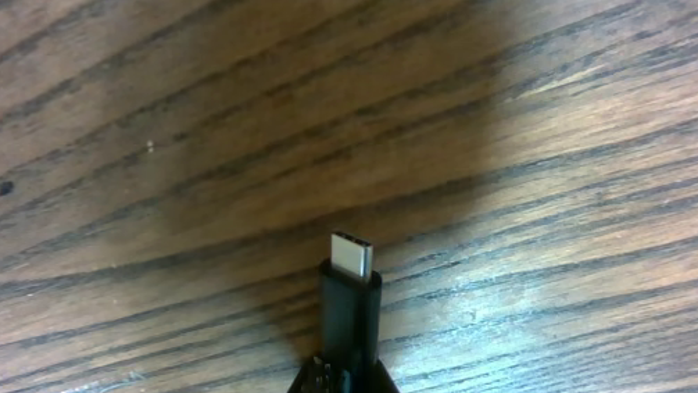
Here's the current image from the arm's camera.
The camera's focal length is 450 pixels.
Q1. Say whether the spot at pixel (31, 383) is located less than 5.1 cm from the camera that shot this.
A1. no

Q2. From the camera, how far is the spot at pixel (325, 2)?
A2. 7.0 cm

Q3. Give the depth of the spot at pixel (590, 254) relative to the camera.
A3. 8.6 cm

Q4. Give me the range from the camera to the spot at pixel (61, 42).
A4. 7.3 cm

Q5. I'd like the distance from the camera to the spot at pixel (203, 246).
A5. 8.6 cm

Q6. What distance separates the spot at pixel (57, 127) from the camera?
A6. 7.8 cm

Q7. Estimate the true distance between the spot at pixel (61, 42) and the spot at pixel (325, 2).
A7. 4.3 cm

Q8. Guess how far the spot at pixel (497, 65) is from the lens.
A8. 7.3 cm

